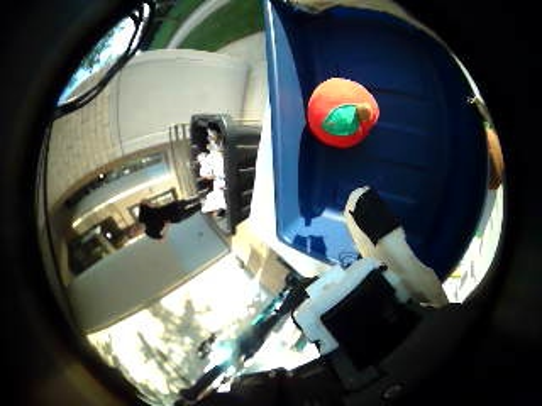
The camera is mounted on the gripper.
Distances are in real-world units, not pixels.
The segment joining point (176, 288) and point (185, 107) has a length of 343.7 centimeters.
The depth at point (217, 159) is 46.2 centimeters.
By my estimate, point (204, 252) is 301.3 centimeters from the camera.
From where the picture was taken, point (239, 215) is about 60.4 centimeters away.
The distance between the camera and point (205, 242) comes out to 322.8 centimeters.
Point (176, 288) lies at roughly 213.6 centimeters from the camera.
Point (326, 87) appears at a camera distance of 9.8 centimeters.
Point (185, 107) appears at a camera distance of 80.5 centimeters.
